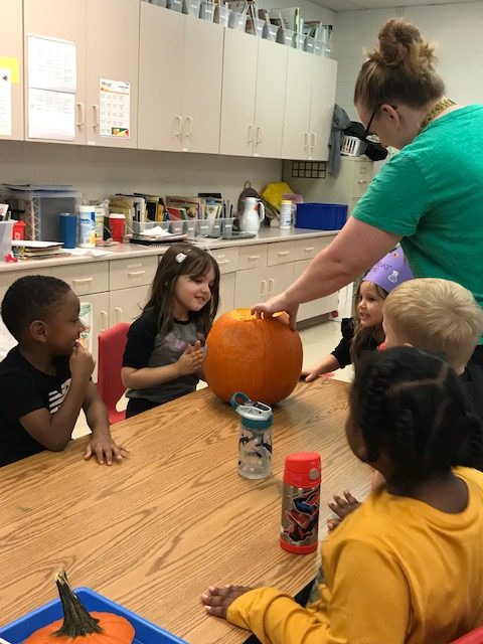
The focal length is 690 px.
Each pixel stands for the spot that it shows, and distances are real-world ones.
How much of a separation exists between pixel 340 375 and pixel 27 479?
3227 millimetres

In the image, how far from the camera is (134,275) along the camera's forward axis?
4.07 meters

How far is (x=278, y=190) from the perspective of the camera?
6.30m

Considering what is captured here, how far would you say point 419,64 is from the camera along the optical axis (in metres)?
1.74

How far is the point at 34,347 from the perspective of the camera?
5.75 ft

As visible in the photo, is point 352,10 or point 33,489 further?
point 352,10

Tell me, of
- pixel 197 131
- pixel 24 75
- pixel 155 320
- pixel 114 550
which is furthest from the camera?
pixel 197 131

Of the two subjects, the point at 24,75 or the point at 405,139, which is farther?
the point at 24,75

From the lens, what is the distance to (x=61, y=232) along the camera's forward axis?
4.02 m

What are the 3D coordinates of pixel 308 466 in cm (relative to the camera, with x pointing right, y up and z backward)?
(12, -26, -124)

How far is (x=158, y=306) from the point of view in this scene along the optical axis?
2311 millimetres

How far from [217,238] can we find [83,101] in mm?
1406

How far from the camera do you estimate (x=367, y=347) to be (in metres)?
2.22

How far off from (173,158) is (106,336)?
3.16 metres

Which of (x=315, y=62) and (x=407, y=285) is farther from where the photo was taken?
(x=315, y=62)

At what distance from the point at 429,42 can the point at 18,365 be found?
1339mm

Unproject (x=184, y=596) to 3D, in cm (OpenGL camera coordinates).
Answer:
(-9, -44, -111)

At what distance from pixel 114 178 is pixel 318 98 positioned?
7.21 feet

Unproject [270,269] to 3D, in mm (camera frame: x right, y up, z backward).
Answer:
(222, 409, -5312)

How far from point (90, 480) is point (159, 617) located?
19.0 inches

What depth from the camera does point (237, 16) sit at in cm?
498

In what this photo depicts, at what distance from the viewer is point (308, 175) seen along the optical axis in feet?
21.0

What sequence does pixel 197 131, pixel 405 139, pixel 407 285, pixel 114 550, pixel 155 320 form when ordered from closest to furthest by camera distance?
1. pixel 114 550
2. pixel 407 285
3. pixel 405 139
4. pixel 155 320
5. pixel 197 131
